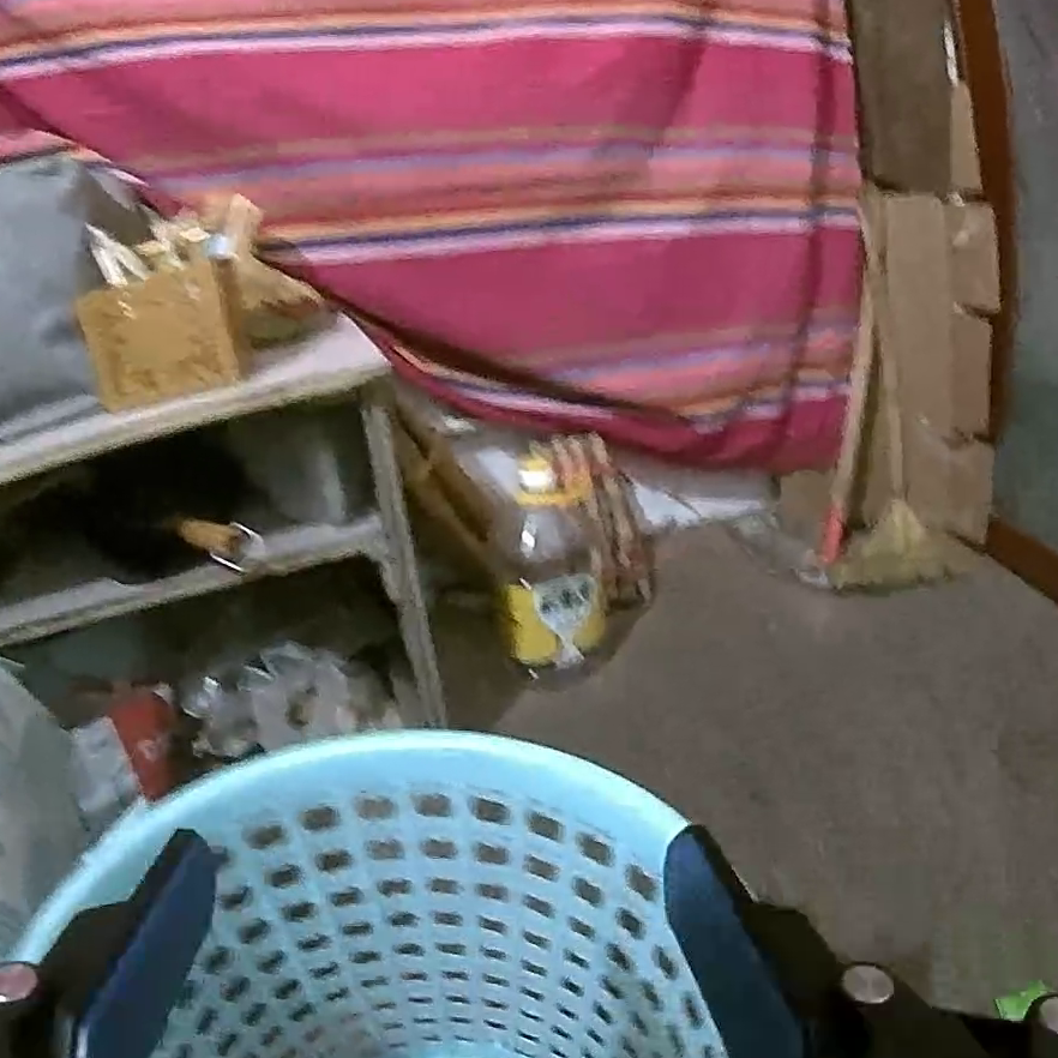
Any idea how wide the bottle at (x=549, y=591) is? 0.136 meters
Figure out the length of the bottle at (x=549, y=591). 0.338 meters
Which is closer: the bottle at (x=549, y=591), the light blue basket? The light blue basket
